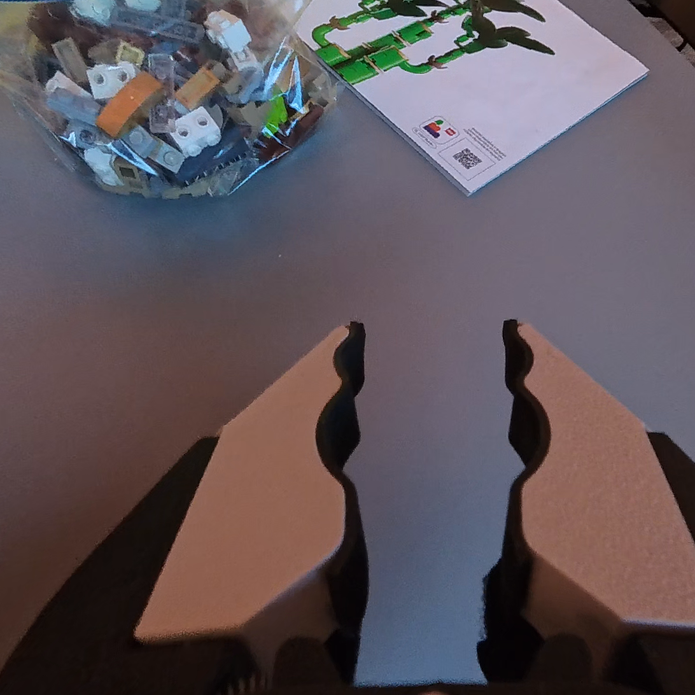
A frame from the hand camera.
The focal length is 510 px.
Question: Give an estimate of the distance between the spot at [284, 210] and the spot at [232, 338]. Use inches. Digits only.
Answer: 2.7

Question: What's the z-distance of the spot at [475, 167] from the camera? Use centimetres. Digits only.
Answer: 26.5

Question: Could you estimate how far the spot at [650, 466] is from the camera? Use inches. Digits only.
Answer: 3.0

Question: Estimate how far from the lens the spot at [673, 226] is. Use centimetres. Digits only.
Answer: 25.6

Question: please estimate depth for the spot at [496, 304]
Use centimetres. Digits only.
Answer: 23.0

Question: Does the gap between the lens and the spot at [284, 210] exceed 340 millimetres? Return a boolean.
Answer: False

